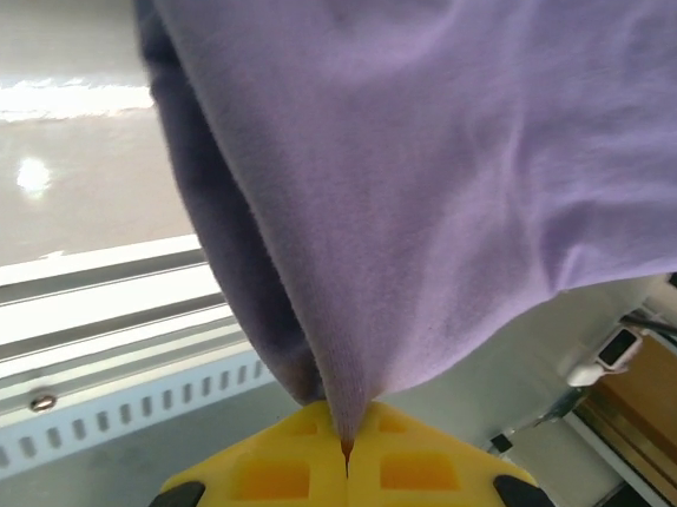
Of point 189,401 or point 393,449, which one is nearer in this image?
point 393,449

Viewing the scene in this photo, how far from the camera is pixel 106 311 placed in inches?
7.88

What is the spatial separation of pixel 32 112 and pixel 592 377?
33.09 inches

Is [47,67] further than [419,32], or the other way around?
[419,32]

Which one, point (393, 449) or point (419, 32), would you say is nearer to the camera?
point (393, 449)

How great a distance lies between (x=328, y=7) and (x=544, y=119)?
0.115m

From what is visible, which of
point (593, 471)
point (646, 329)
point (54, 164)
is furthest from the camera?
point (593, 471)

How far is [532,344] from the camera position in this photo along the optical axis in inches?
22.32

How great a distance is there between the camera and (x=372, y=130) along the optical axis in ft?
0.529

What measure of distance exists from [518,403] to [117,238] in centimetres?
68.8

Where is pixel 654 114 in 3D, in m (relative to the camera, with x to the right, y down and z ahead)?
(0.164, -0.072, 0.237)

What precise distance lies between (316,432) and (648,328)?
0.805 metres

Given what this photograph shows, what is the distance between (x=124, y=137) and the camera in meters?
0.159

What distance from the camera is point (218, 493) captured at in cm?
6.0

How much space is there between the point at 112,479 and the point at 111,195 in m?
0.198

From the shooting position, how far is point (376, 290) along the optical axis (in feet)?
0.406

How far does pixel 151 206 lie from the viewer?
0.181m

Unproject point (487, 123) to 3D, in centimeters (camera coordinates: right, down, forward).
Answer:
(6.3, -5.5, 19.4)

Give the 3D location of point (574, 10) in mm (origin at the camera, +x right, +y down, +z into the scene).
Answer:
(106, -109, 205)

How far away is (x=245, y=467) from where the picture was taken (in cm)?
6.8

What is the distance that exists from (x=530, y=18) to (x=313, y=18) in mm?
104

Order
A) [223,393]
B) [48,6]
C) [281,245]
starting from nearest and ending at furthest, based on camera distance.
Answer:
[281,245], [48,6], [223,393]

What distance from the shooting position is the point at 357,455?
69 millimetres
